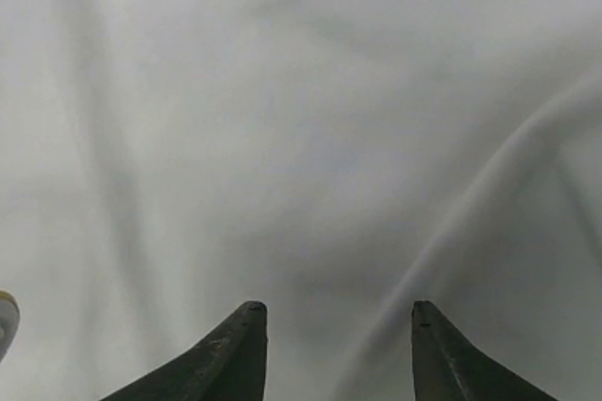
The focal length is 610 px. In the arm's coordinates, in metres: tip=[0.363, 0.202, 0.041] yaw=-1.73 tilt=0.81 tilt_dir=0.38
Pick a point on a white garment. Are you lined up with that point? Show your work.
White garment: at (537, 99)
Going straight down, the gripper lands at: (382, 291)
Gap right in the picture: about 0.041 m
Gap up in the picture: about 0.051 m
Picture right, in the arm's axes = (cos(yaw), sin(yaw)) = (cos(-1.73), sin(-1.73)) = (-0.159, -0.987)
Picture up, in the arm's axes = (-sin(yaw), cos(yaw)) = (0.987, -0.159)
Move = gap right * picture right + gap up * picture up = 0.041 * (-0.159, -0.987) + 0.051 * (0.987, -0.159) = (0.044, -0.049) m
Goal = tip + move = (0.363, 0.202) + (0.044, -0.049) = (0.407, 0.153) m
Length of the move = sqrt(0.044^2 + (-0.049)^2) = 0.066 m
Lined up (within 0.02 m)? 0.066 >= 0.02, so no
